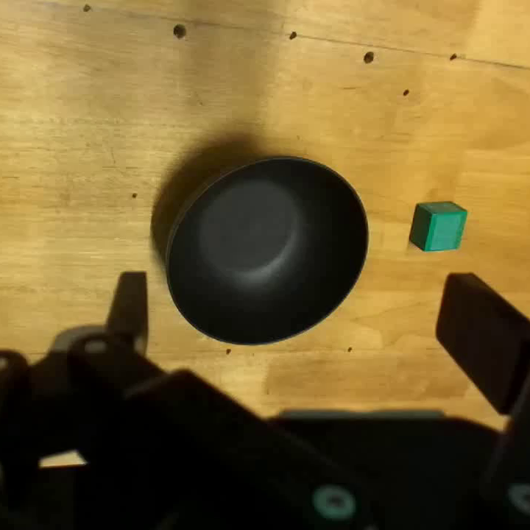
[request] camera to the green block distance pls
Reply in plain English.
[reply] Looks like 19.2 inches.
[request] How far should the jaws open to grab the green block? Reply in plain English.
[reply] Probably around 1.8 inches.
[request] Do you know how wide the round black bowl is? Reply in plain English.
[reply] About 6.6 inches.
